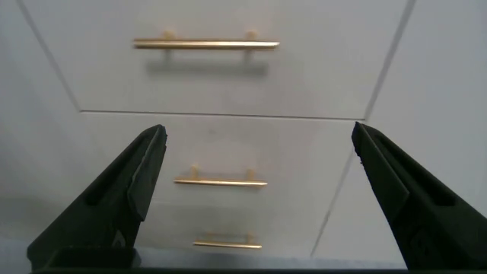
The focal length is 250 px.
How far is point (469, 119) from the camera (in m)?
0.372
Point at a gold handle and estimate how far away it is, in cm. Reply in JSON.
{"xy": [166, 43], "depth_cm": 27.3}
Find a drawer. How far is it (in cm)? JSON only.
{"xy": [310, 79], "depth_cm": 33.0}
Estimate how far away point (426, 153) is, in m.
0.429
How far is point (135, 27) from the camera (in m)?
0.289
